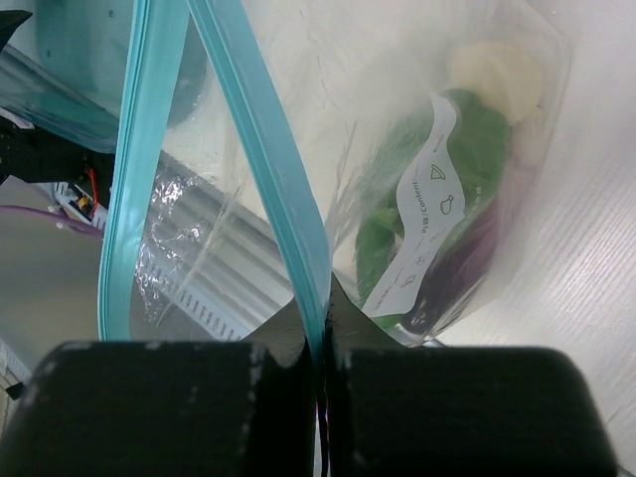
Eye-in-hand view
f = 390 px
How far forward, along the gripper's axis, is the purple eggplant seen at (467, 260) from the tips of the jaws in m? Return JSON.
Answer: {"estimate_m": 0.093}
Lateral shift needed to align the end effector with the purple eggplant seen at (467, 260) in m? Return JSON. Positive means right.
Answer: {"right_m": 0.112}
